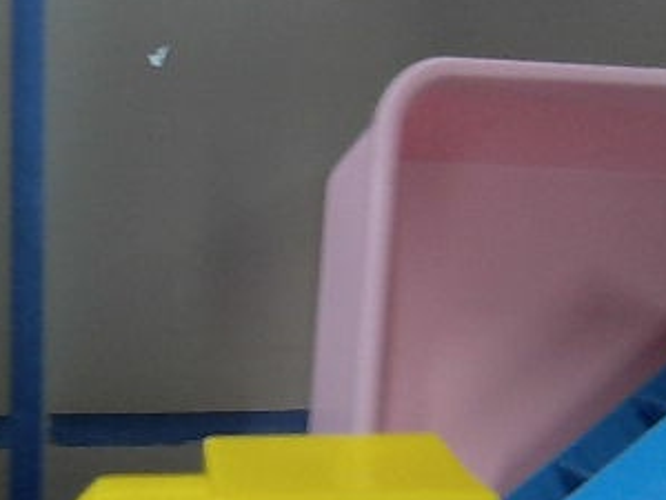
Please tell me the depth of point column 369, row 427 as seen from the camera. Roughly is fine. The depth is 22 cm.
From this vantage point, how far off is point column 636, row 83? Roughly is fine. Depth: 23 cm.
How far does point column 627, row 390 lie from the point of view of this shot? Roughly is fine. It's about 34 cm away.
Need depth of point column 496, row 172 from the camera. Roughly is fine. Depth: 33 cm.
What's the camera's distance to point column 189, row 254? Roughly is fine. Looks like 32 cm.
